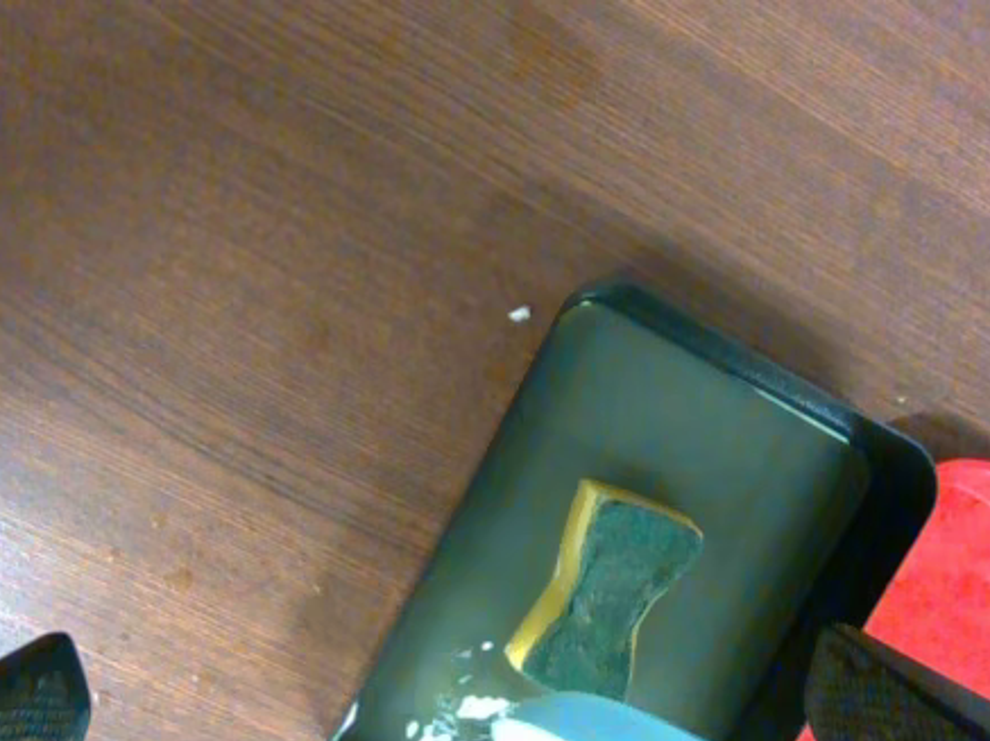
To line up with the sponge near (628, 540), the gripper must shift right.
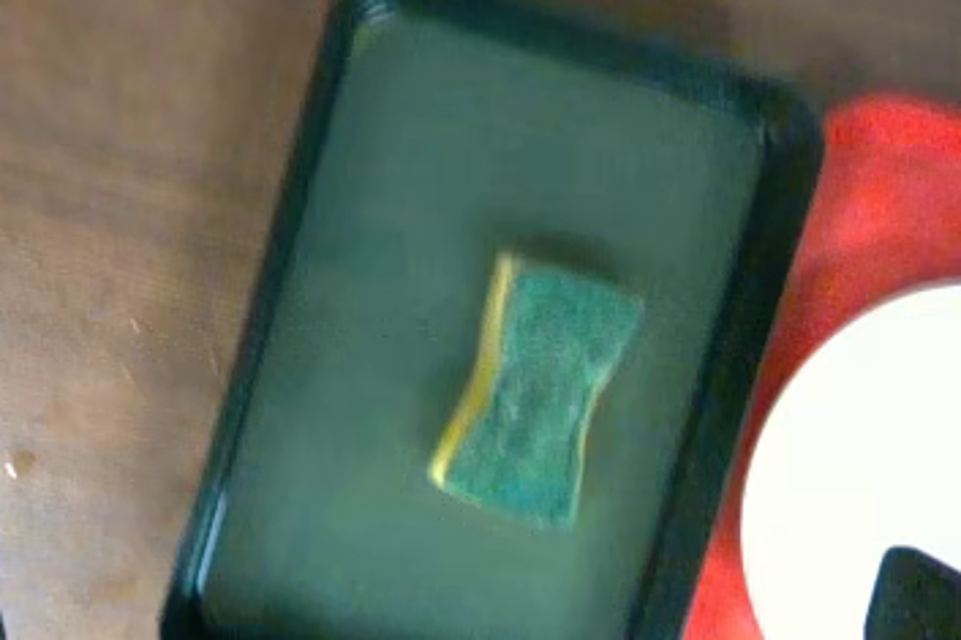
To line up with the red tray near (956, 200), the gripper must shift right.
